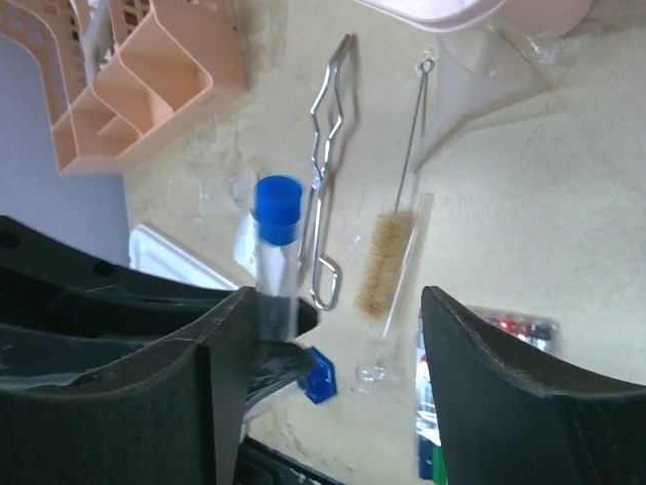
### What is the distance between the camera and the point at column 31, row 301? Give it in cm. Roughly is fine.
Approximately 16 centimeters

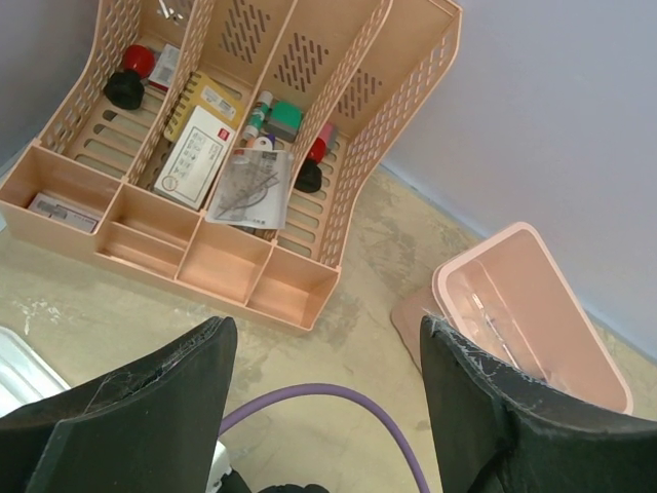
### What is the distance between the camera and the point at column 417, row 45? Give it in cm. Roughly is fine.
Approximately 51 centimeters

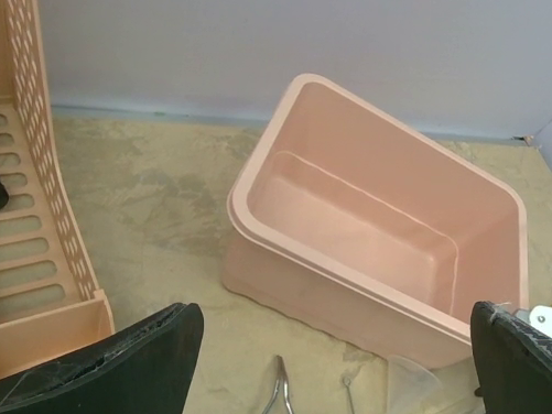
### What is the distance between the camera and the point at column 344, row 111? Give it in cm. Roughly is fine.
Approximately 50 centimeters

